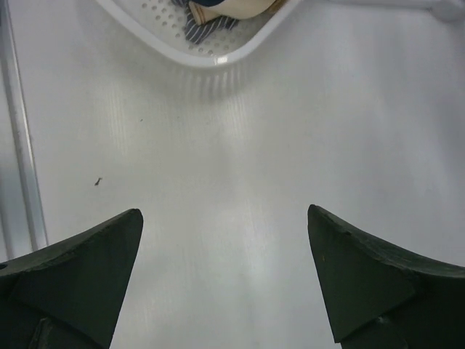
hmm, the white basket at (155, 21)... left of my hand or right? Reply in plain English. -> Relative to the gripper, the white basket is on the left.
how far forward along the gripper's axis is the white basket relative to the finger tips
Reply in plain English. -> The fingertips would draw level with the white basket after a forward move of 28.7 cm.
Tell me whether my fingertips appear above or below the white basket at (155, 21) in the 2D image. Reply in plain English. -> The fingertips appear below the white basket at (155, 21) in the 2D image.
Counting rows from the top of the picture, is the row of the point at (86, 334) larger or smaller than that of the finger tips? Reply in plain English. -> The row number is larger for the point at (86, 334).
